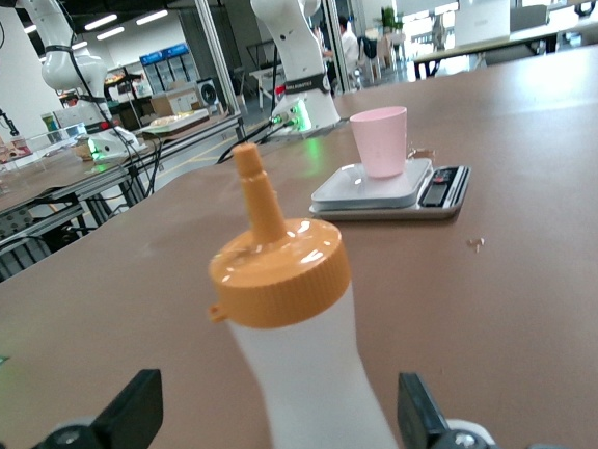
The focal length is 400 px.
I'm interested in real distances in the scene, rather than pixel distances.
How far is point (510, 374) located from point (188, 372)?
25.2 cm

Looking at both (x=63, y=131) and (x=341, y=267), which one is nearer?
(x=341, y=267)

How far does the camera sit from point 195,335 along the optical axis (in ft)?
1.284

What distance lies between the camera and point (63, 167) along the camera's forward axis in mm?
1756

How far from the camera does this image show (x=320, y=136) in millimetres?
1070

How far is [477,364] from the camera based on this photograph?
275 mm

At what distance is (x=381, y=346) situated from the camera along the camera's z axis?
0.316 metres

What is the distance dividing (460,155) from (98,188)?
1.262 meters

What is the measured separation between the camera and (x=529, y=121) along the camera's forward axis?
2.469 feet

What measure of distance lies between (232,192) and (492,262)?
1.748 feet

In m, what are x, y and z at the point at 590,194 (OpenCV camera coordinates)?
(0.336, -0.034, 0.450)

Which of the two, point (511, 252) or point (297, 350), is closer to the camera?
point (297, 350)

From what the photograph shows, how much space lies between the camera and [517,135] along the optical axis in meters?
0.696

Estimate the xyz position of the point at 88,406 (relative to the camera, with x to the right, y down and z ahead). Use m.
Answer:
(-0.176, 0.153, 0.335)

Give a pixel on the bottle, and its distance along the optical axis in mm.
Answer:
(307, 358), 164 mm

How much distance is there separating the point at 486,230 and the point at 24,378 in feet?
1.642

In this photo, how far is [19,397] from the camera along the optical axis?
0.370m

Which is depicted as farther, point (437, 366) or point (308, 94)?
point (308, 94)
